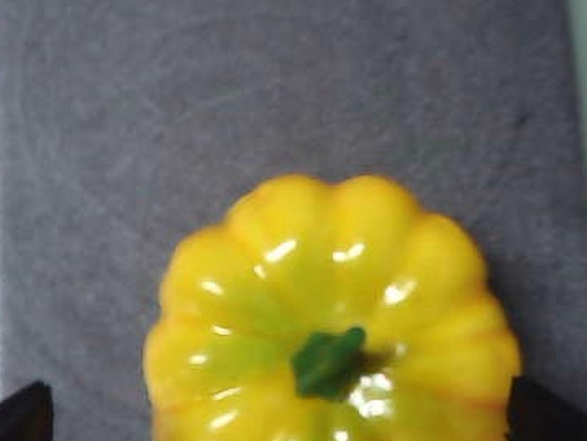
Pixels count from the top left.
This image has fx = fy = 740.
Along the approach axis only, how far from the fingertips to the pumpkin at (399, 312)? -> 2.4 centimeters
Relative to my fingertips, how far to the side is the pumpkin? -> right 2.2 centimeters
